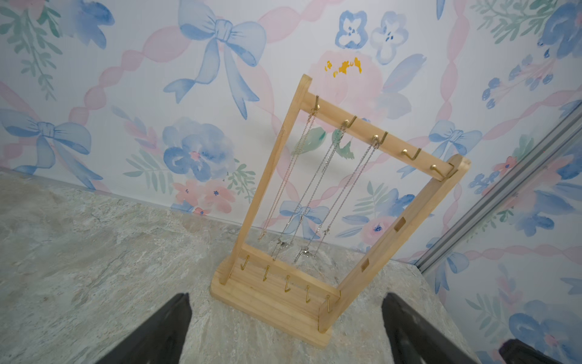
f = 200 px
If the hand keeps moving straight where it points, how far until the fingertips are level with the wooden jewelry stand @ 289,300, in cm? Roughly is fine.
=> 21
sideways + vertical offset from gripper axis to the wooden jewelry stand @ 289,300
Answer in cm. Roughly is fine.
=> right: 1, down: 30
